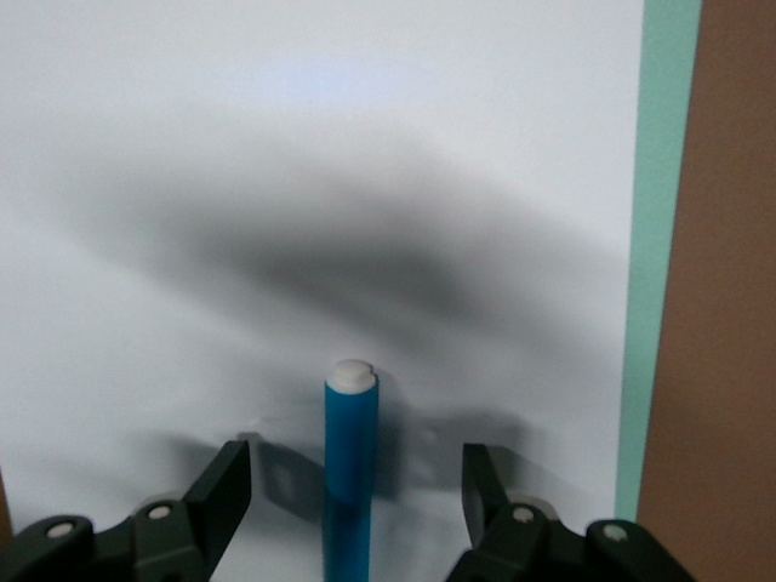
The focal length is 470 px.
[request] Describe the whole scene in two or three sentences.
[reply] A blue cylinder with a white end, which looks like a marker, stands out between two black gripper fingers at the bottom of the view. Behind it is a white surface with soft grey shadows across it. A pale green strip runs along the right side of the white surface, with a brown area beyond it.
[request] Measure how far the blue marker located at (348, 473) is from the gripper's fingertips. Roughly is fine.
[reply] Approximately 0.02 m.
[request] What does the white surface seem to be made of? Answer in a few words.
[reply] Paper or smooth board
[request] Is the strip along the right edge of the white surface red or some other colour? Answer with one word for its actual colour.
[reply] Green
